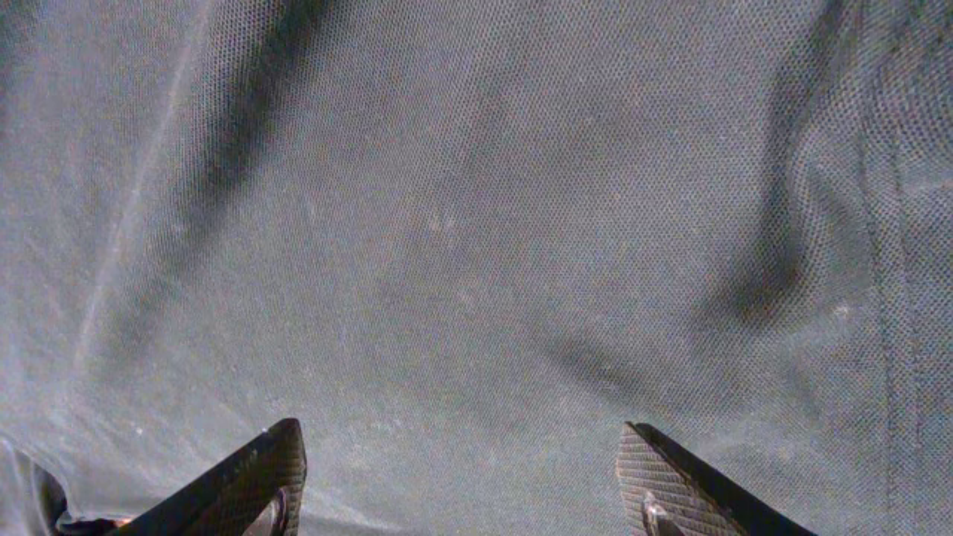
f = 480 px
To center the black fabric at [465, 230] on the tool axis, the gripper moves 0.2cm to the left and 2.5cm up.
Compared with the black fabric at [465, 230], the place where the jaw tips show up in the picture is lower.
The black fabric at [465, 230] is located 5.8cm from the end effector's fingertips.
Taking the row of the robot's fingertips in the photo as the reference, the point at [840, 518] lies below it.
